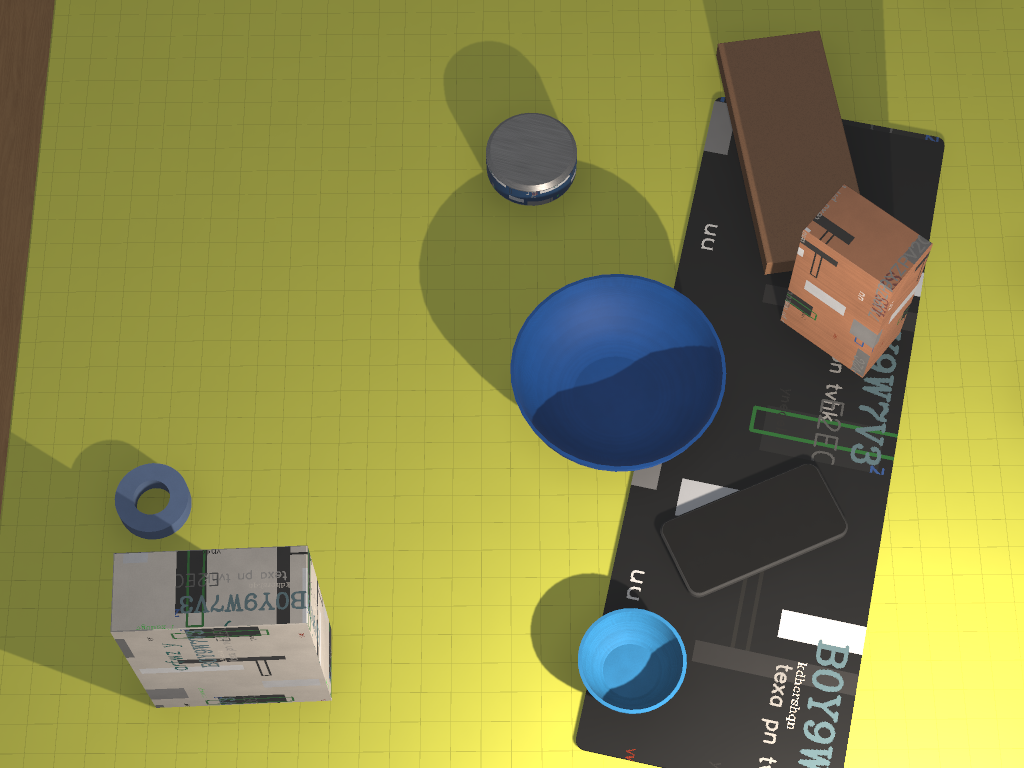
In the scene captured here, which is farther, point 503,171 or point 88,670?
point 503,171

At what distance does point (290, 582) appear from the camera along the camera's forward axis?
61.74 inches

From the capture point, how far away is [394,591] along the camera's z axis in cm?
178.6

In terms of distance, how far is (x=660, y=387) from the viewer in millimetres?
1856

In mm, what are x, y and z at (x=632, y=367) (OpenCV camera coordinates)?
(108, -15, 1865)

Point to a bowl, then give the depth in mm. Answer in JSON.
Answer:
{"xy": [618, 372], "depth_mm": 1863}

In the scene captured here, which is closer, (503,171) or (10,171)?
(503,171)

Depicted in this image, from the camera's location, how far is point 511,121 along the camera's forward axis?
1.939 meters

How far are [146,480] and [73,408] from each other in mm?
109

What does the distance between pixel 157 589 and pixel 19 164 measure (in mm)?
1499

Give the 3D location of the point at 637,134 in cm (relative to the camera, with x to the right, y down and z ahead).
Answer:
(11.9, -23.8, 197.3)

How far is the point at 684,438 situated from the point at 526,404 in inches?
5.55

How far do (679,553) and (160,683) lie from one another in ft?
1.486

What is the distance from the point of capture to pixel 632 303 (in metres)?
1.861

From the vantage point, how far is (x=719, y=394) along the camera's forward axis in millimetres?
1795

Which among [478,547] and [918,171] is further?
[918,171]

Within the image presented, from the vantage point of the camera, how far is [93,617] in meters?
1.779

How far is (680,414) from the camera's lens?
1.836 meters
